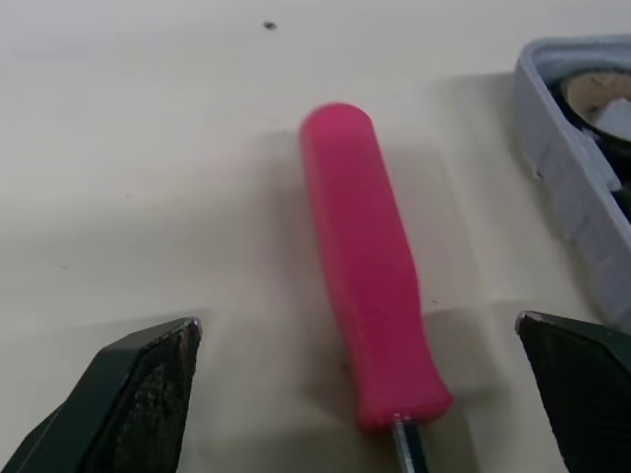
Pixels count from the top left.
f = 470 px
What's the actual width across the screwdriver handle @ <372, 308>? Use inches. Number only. 0.8
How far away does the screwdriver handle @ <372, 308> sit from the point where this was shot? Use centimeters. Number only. 10.0
